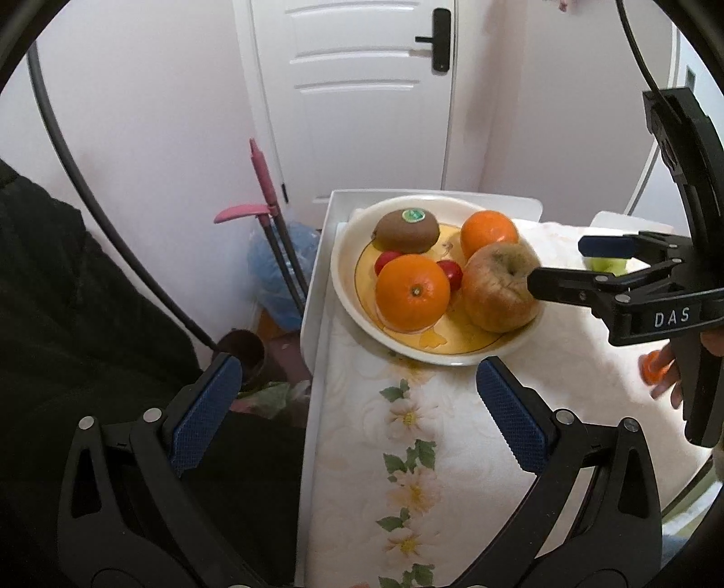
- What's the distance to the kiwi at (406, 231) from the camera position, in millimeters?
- Looks like 253 mm.
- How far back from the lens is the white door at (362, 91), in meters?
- The white door at (362, 91) sits about 0.892 m away.
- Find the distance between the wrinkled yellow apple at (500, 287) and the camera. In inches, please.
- 6.8 in from the camera.
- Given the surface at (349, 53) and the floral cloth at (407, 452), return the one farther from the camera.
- It's the surface at (349, 53).
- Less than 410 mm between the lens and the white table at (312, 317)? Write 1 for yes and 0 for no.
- 1
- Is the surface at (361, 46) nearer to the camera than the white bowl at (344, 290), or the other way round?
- Going with the white bowl at (344, 290).
